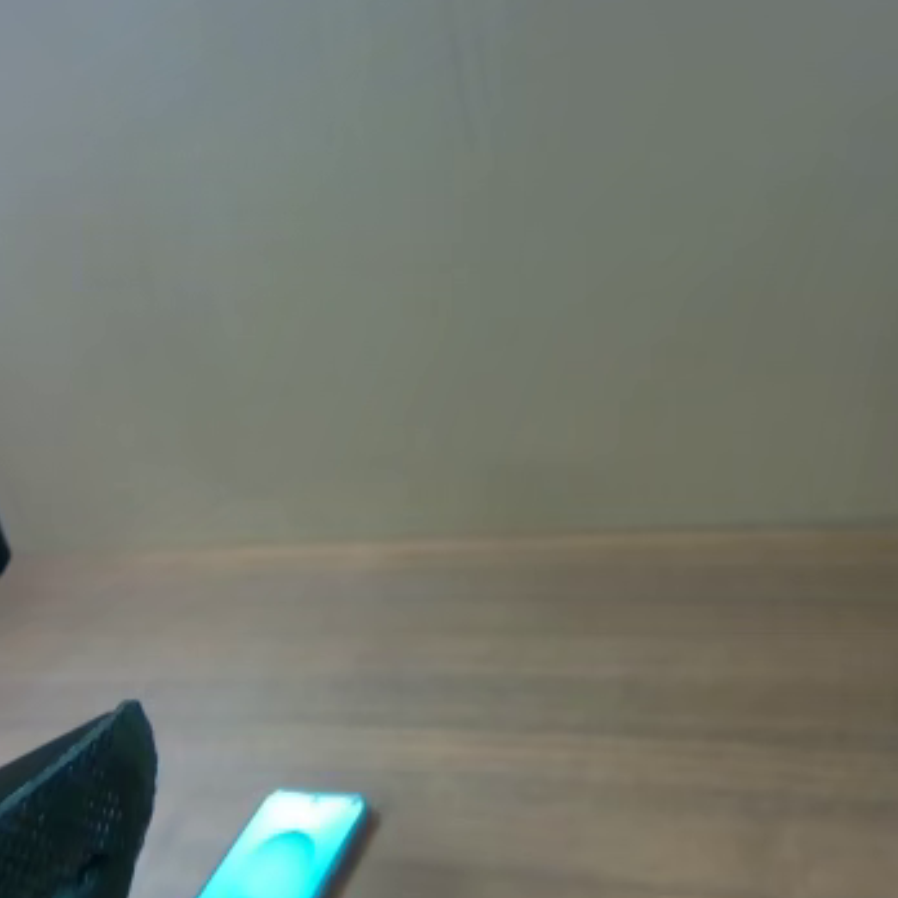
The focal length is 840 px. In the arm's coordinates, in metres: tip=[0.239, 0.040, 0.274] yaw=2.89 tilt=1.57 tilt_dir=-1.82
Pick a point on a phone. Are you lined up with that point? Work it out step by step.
Phone: at (277, 878)
Going straight down, the gripper lands: below the image
Error right in the image ≈ -0.200 m
Error up in the image ≈ 0.228 m
Image right, in the arm's axes = (cos(yaw), sin(yaw)) = (cos(2.89), sin(2.89)) = (-0.969, 0.249)
Image up, in the arm's axes = (-sin(yaw), cos(yaw)) = (-0.249, -0.969)
Move = error right · image right + error up · image up = -0.200 · (-0.969, 0.249) + 0.228 · (-0.249, -0.969) = (0.137, -0.271) m
New position = tip + move = (0.239, 0.040) + (0.137, -0.271) = (0.376, -0.231) m
Length of the move = √(0.137² + (-0.271)²) = 0.304 m
Lined up (within 0.02 m)? 0.304 ≥ 0.02, so no
